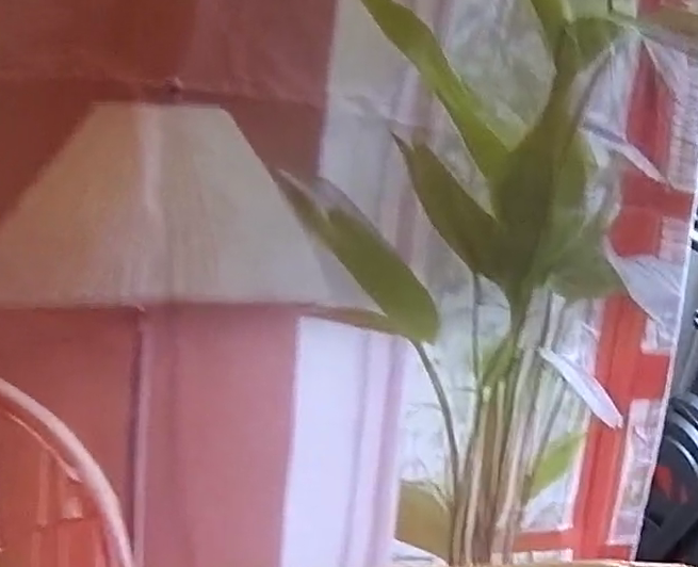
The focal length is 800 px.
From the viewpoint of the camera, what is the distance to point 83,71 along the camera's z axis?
0.428 m

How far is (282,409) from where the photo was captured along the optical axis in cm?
52.5

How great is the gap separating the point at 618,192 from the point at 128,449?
43.2 cm

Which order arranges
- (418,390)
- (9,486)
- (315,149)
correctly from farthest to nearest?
(418,390) > (315,149) > (9,486)

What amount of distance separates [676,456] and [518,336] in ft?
3.107

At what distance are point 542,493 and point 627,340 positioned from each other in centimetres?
15.7

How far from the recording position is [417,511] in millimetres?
592

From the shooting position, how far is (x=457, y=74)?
54.9 cm

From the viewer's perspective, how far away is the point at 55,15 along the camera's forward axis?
41.5 centimetres

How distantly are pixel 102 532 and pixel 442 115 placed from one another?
1.177ft

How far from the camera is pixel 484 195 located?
57.8cm

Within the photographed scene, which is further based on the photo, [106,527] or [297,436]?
[297,436]

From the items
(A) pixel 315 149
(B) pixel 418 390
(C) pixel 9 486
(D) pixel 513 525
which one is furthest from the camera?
(D) pixel 513 525

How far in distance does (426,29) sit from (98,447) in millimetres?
346

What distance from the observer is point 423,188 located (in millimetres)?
553

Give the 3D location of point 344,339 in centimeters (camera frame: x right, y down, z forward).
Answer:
(-0.3, 3.8, 54.1)

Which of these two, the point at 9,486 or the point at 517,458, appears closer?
the point at 9,486

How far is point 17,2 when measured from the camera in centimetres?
40.3

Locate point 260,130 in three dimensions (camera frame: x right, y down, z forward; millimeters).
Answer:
(-55, -95, 485)

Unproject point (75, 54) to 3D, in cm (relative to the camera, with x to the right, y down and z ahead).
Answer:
(-15.5, -13.5, 42.4)

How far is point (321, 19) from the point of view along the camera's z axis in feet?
1.616

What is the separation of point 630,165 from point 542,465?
10.41 inches

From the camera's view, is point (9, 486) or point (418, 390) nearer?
point (9, 486)
